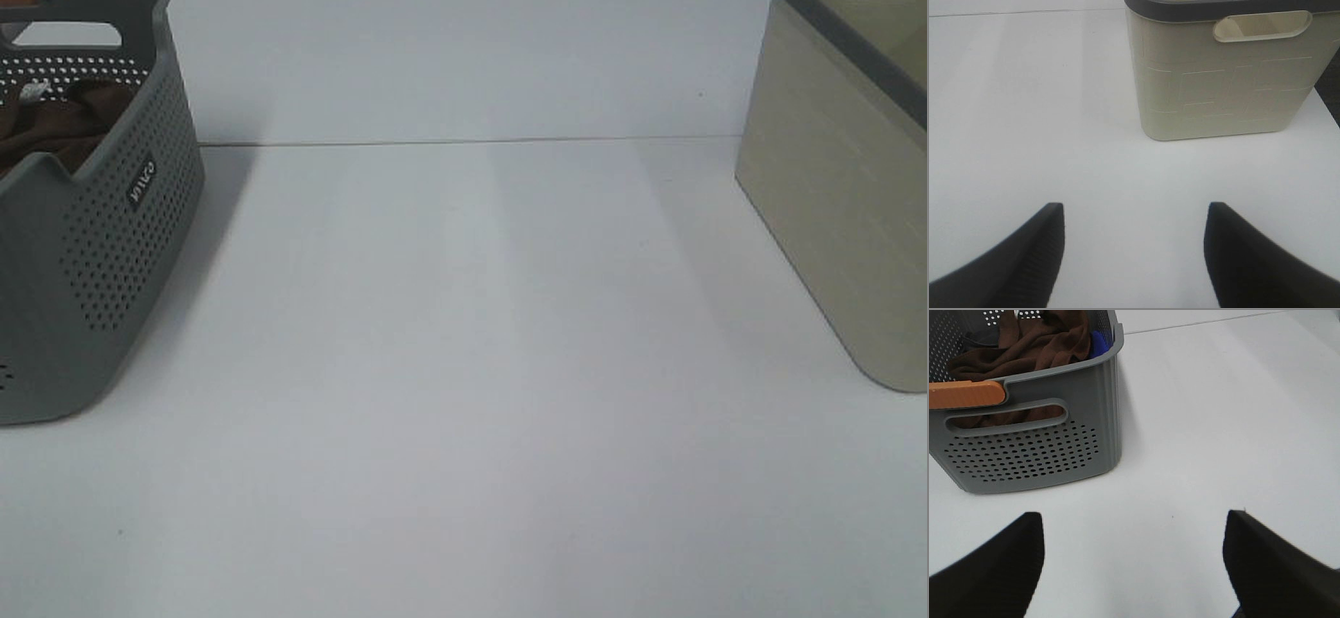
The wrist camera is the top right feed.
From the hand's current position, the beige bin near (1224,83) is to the right.
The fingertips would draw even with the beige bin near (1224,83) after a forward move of 0.272 meters.
